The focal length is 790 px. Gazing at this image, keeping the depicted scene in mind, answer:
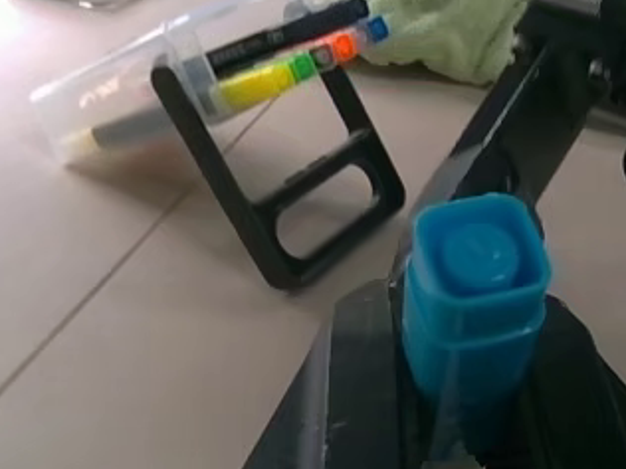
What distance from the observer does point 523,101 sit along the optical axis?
0.134 metres

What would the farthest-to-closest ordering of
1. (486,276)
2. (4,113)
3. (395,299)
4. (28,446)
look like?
(4,113), (28,446), (395,299), (486,276)

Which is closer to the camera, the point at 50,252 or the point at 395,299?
the point at 395,299

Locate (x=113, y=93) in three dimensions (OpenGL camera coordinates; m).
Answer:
(-0.083, 0.059, -0.337)

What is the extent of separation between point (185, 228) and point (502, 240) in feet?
0.883

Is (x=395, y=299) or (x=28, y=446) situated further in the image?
(x=28, y=446)

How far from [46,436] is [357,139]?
161mm

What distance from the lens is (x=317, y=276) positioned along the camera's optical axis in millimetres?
303

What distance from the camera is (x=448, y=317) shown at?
0.219 feet

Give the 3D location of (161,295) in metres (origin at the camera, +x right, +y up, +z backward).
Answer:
(-0.056, -0.023, -0.297)

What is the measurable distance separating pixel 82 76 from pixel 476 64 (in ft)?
0.679

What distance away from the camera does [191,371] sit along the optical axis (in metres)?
0.266

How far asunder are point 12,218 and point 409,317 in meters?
0.293

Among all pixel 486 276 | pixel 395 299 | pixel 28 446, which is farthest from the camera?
pixel 28 446

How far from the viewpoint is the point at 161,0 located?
1.750ft

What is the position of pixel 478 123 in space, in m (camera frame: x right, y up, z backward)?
(0.029, 0.019, -0.135)

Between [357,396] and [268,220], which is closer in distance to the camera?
[357,396]

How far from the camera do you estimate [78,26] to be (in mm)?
499

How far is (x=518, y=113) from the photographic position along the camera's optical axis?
13.4 centimetres

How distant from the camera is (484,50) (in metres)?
0.419

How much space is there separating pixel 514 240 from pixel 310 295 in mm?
231

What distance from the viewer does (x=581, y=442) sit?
0.065 meters
